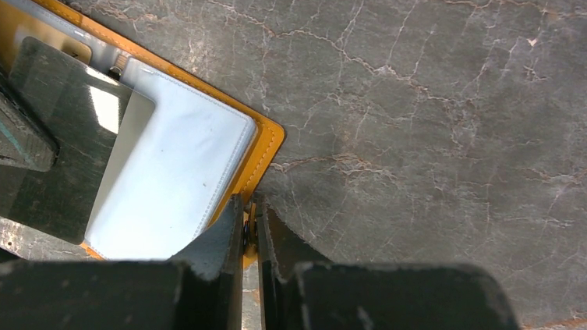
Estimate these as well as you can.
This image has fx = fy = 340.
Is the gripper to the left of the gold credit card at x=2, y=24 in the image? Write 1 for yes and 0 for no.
0
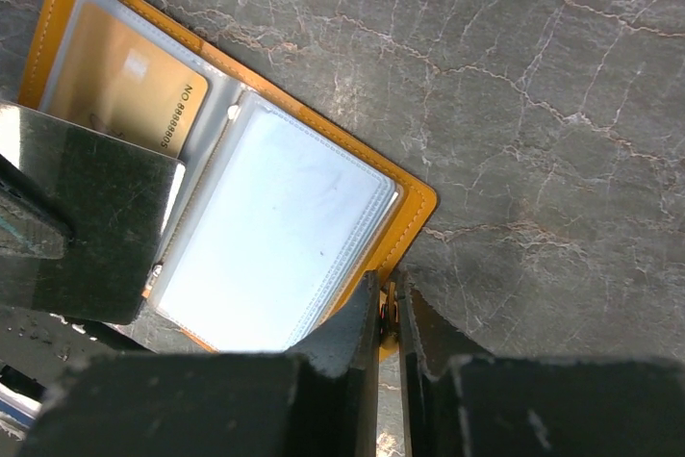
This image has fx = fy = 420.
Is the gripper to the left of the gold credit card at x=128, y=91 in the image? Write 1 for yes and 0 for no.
0
